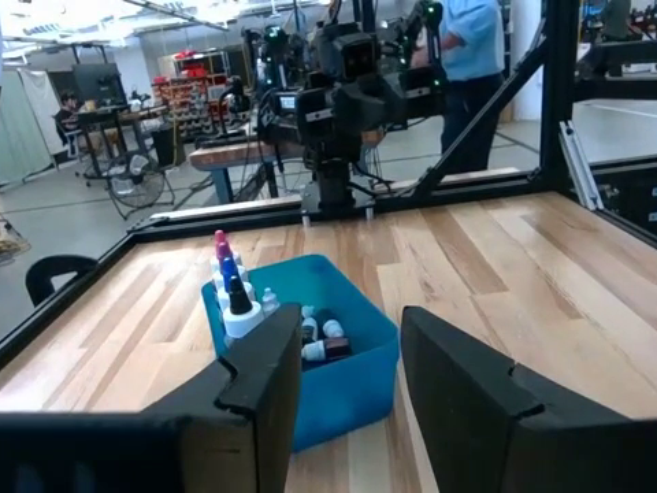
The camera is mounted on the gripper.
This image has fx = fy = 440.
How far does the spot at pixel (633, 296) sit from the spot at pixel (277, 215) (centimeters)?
54.3 cm.
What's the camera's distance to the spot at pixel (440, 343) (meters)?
0.084 m.
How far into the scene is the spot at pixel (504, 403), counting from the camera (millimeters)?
63 mm.
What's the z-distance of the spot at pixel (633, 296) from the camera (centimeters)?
43.7 cm.
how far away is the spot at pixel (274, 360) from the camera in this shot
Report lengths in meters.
0.074 m.
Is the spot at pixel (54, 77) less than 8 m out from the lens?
Yes.
